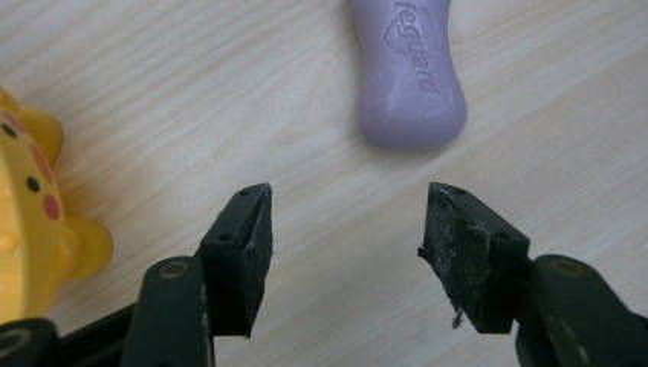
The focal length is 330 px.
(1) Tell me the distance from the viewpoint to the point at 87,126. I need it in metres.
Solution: I'd say 0.165 meters.
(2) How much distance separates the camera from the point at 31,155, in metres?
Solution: Roughly 0.123 meters.
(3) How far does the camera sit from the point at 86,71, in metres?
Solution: About 0.167 meters from the camera.
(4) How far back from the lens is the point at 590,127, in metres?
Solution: Depth: 0.179 meters.
